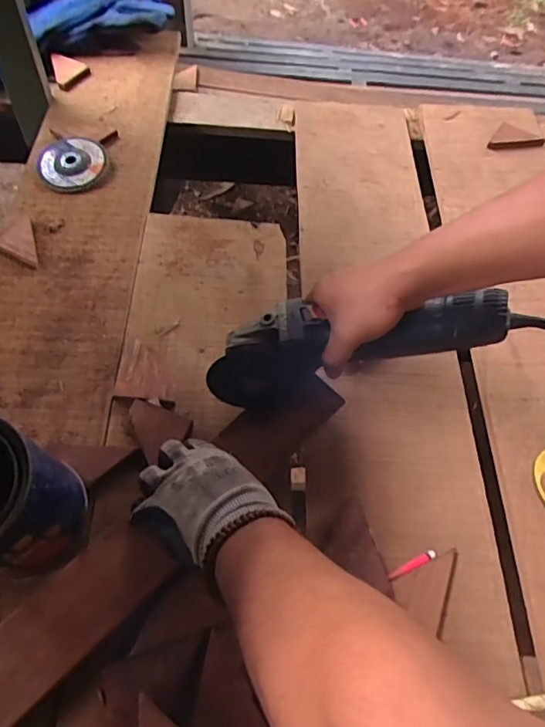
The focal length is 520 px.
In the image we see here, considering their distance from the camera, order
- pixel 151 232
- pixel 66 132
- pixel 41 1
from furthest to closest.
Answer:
pixel 41 1
pixel 66 132
pixel 151 232

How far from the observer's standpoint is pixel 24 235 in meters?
0.648

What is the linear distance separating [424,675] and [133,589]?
0.332 metres

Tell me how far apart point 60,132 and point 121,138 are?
0.288 feet

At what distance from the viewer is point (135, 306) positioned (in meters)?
0.607

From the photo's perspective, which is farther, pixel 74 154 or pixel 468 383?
pixel 74 154

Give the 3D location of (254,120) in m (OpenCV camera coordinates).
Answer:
(-0.029, -0.396, 0.839)

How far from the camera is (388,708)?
148 millimetres

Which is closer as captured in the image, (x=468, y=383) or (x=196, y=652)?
(x=196, y=652)

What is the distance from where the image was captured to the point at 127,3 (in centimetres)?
86.5

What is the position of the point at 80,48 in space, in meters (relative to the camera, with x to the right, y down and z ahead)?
(-0.320, -0.526, 0.860)

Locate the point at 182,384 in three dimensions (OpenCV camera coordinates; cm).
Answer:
(-9.7, 2.3, 55.5)

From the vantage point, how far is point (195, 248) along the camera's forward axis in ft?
2.172

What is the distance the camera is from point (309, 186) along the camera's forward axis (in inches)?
28.98

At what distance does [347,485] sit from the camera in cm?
50.8

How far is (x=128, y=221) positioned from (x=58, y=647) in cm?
49.3

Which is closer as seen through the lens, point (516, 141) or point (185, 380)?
point (185, 380)

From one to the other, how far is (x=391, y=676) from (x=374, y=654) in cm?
1.1

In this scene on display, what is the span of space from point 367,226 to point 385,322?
306 millimetres

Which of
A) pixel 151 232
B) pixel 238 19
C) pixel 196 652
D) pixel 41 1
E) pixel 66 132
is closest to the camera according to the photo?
pixel 196 652

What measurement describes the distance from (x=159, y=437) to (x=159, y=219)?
32.3 centimetres

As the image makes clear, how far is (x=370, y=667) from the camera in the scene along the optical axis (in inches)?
6.44

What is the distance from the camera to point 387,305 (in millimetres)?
443
